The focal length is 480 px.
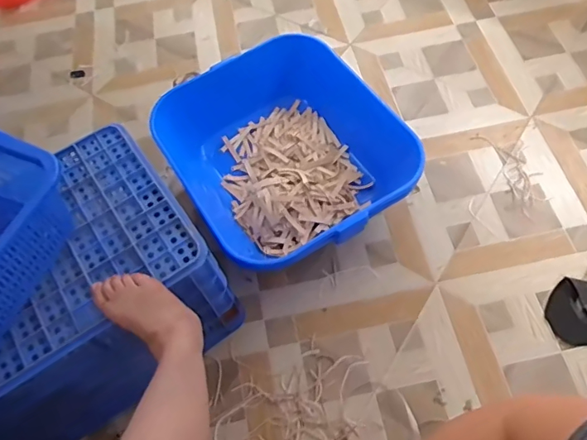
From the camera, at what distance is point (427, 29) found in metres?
1.56

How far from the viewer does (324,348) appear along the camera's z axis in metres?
1.08

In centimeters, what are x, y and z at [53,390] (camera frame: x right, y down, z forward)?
(-46.0, 32.8, 91.5)

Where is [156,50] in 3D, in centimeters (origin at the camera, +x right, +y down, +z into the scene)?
(-46.5, -57.7, 162.4)

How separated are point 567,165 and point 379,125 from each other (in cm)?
53.6

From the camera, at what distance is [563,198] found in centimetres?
122.3

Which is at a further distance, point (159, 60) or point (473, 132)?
point (159, 60)

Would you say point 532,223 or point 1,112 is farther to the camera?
point 1,112

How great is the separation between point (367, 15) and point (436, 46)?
10.11 inches

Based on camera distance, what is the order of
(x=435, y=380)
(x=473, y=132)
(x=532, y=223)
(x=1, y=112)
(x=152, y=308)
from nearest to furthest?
(x=152, y=308), (x=435, y=380), (x=532, y=223), (x=473, y=132), (x=1, y=112)

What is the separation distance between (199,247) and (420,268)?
0.58 meters

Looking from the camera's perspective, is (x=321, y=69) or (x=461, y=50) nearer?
(x=321, y=69)

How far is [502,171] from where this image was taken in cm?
127.6

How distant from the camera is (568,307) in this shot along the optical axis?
1077 mm

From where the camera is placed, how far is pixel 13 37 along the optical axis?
66.99 inches

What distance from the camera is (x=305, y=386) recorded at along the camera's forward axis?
1043mm

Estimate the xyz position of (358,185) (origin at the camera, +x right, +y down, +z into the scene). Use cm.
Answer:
(17.2, -9.1, 126.0)

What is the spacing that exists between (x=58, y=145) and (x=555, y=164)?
1.41 meters

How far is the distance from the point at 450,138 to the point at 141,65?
1.03 m

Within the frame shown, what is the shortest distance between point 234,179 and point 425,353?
655 mm

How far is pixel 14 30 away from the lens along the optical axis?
5.616 feet

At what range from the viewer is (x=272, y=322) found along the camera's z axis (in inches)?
44.18

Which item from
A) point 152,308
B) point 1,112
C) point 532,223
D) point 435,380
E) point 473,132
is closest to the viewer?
point 152,308
